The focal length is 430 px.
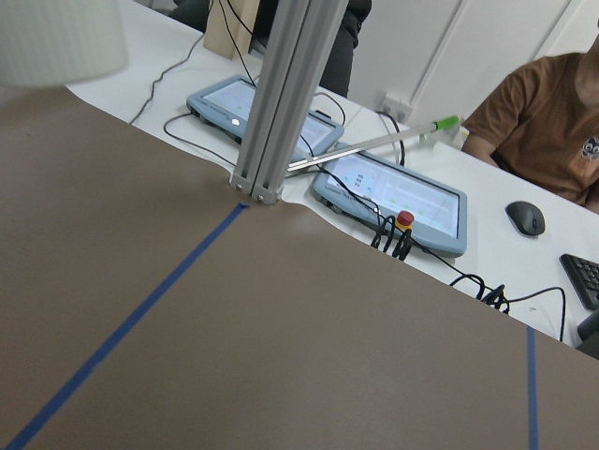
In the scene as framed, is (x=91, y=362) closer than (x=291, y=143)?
Yes

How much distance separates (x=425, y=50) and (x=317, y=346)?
212.5 centimetres

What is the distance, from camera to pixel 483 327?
53.1 cm

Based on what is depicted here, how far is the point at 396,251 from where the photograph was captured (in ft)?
2.202

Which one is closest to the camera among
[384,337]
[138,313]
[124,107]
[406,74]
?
[138,313]

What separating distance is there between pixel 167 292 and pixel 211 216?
0.129m

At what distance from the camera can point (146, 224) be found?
495 mm

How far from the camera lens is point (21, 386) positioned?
1.085ft

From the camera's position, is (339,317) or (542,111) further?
(542,111)

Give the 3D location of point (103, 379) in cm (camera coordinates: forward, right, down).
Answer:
(35.4, -16.1, 12.7)

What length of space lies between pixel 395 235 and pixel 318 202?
15.1 cm

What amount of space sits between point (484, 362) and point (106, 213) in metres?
0.460

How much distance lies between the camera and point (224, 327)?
0.423m

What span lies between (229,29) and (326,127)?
0.415 metres

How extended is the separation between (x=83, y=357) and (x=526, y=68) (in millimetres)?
1352

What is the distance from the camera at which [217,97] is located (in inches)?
36.60

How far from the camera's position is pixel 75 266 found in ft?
1.394

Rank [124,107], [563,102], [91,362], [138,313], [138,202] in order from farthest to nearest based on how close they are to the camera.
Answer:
[563,102], [124,107], [138,202], [138,313], [91,362]

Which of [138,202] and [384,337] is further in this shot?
[138,202]

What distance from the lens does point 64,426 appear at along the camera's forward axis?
320 mm

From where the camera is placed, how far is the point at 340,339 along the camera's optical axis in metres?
0.454

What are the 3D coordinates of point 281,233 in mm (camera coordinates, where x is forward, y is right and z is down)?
(549, -25, 13)

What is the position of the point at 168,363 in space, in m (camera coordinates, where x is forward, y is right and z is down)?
(0.380, -0.116, 0.123)
